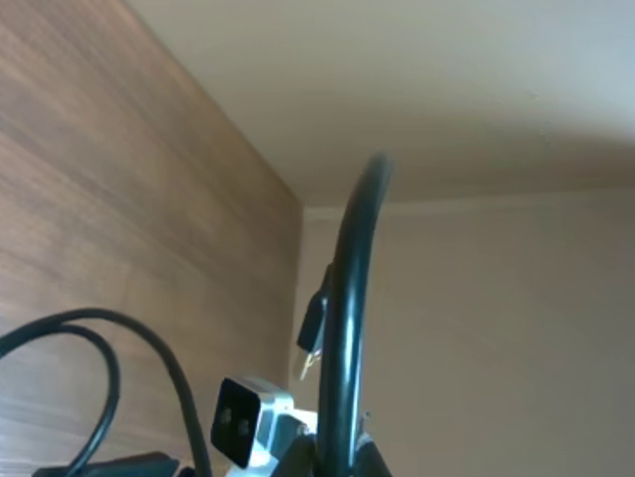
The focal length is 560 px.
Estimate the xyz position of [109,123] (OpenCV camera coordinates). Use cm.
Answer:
(-23.0, -12.7, 63.4)

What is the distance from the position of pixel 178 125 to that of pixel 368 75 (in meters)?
0.26

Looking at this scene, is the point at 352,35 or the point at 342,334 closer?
the point at 342,334

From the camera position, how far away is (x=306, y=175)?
103.3cm

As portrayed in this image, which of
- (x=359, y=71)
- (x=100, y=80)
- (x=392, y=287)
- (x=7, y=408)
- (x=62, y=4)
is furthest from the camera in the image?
(x=392, y=287)

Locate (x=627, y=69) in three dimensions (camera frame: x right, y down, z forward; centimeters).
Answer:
(38.9, -21.1, 69.6)

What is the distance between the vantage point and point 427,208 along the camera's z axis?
1.07 m

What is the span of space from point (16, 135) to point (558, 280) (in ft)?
2.69

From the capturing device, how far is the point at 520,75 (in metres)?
0.72

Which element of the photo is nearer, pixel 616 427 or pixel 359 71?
pixel 359 71

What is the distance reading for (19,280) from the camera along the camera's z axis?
1.669 ft

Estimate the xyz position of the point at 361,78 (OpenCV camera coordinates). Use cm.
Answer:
(6.0, -21.4, 76.5)

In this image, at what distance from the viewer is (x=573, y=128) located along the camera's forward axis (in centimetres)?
81.8

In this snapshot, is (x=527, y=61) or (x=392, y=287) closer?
(x=527, y=61)

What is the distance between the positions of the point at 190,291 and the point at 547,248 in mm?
611

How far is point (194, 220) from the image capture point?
78.2 centimetres

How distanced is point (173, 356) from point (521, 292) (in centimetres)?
59.7

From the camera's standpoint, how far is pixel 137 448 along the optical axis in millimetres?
640

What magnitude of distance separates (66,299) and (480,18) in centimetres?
54.1

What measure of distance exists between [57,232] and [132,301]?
0.421 feet

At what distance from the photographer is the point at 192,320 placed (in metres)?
0.76

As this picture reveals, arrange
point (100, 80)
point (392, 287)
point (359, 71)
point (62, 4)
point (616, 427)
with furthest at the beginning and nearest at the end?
point (392, 287), point (616, 427), point (359, 71), point (100, 80), point (62, 4)

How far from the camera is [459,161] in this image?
0.94 m
